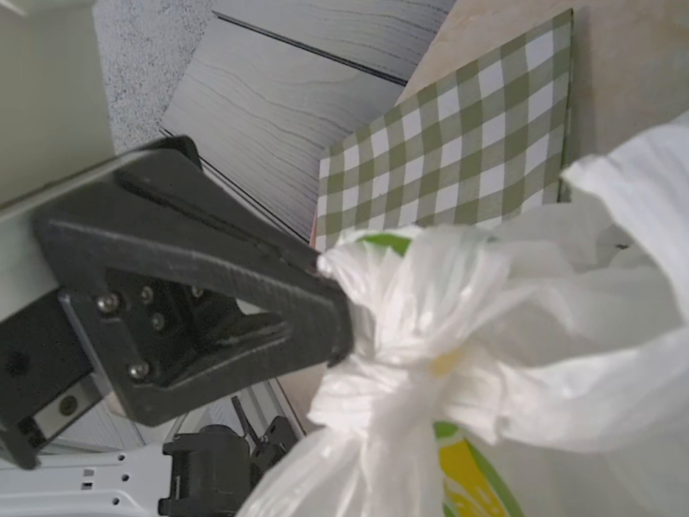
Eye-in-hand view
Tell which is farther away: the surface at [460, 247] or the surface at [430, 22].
surface at [430, 22]
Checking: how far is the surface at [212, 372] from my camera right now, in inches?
5.1
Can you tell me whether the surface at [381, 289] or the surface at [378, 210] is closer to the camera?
surface at [381, 289]
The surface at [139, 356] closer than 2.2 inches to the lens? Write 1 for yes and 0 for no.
0
